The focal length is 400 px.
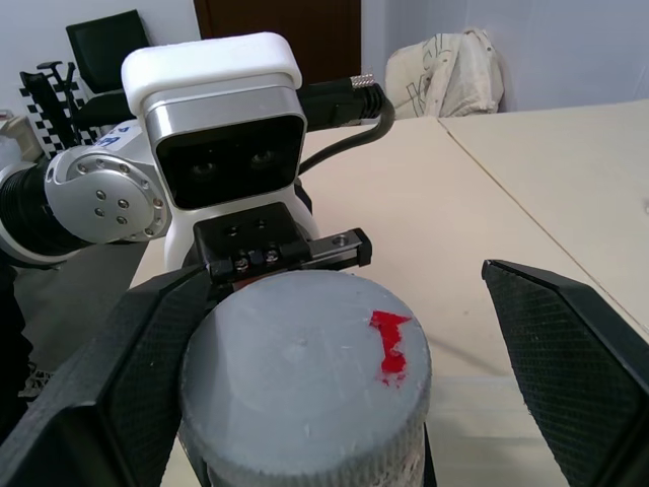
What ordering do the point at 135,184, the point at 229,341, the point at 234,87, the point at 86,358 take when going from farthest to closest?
the point at 135,184, the point at 234,87, the point at 229,341, the point at 86,358

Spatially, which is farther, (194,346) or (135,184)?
(135,184)

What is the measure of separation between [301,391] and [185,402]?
0.021m

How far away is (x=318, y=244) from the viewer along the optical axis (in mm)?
145

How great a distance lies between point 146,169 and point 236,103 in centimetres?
12.2

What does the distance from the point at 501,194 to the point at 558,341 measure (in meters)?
0.430

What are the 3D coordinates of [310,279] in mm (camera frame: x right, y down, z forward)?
(-2, 9, 92)

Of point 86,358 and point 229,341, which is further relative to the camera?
point 229,341

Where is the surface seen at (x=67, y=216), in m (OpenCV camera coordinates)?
(-0.138, -0.014, 0.220)

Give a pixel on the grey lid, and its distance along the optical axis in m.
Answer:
(305, 357), 0.075 m

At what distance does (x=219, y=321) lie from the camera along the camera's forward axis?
85 mm

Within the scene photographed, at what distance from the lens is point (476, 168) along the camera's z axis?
51.7 centimetres

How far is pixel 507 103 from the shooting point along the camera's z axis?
3.564 feet

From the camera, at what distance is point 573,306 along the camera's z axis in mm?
68

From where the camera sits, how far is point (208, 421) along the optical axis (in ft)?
0.231

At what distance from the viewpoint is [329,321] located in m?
0.081

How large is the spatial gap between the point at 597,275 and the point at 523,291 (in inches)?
12.92

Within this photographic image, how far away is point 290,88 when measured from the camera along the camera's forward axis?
0.368 ft
